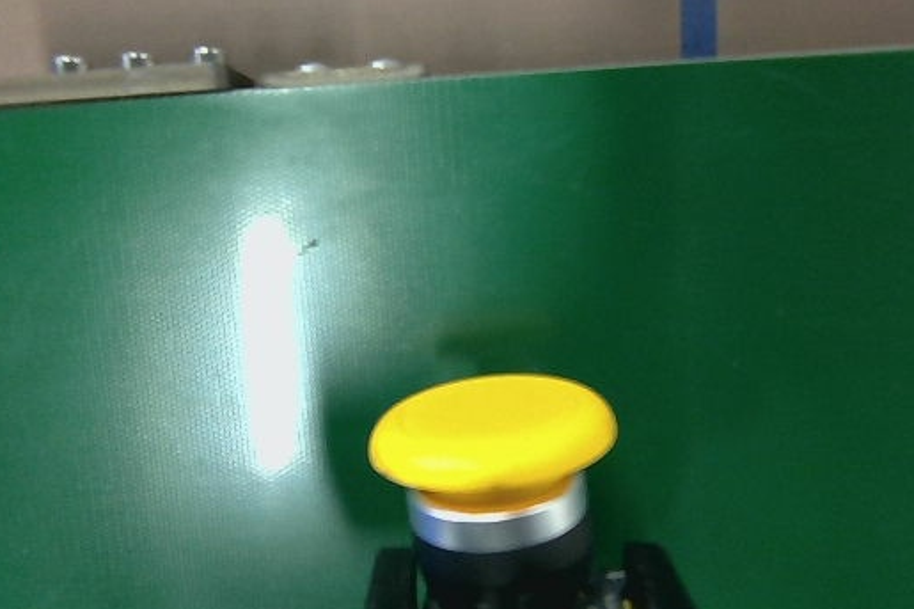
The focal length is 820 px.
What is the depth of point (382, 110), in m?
0.17
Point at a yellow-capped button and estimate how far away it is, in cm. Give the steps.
Position in the image: (492, 441)
Edge pixels: (370, 442), (613, 442)
Apparent span = 613 - 370 = 243 px
Physical span ≈ 4.1 cm
Depth = focal length · physical span / apparent span = 820 · 4.1 / 243 = 13.8 cm
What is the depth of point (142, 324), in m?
0.17
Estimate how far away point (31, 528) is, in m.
0.17
